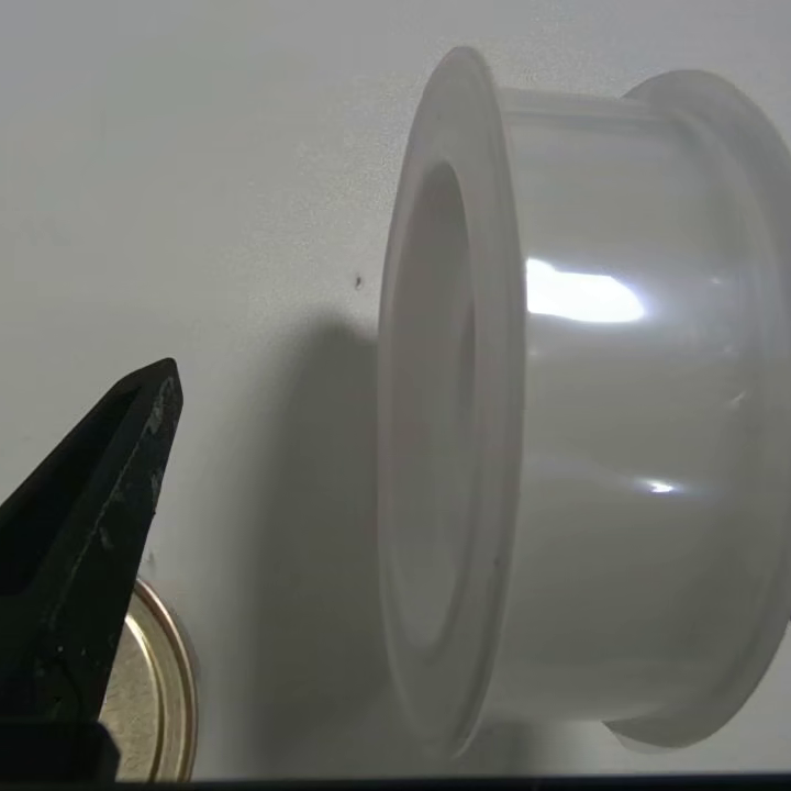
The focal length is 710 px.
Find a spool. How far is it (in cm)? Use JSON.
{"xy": [603, 401], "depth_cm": 7.4}
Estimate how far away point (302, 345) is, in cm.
17.4
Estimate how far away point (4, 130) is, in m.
0.181
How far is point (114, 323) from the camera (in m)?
0.170
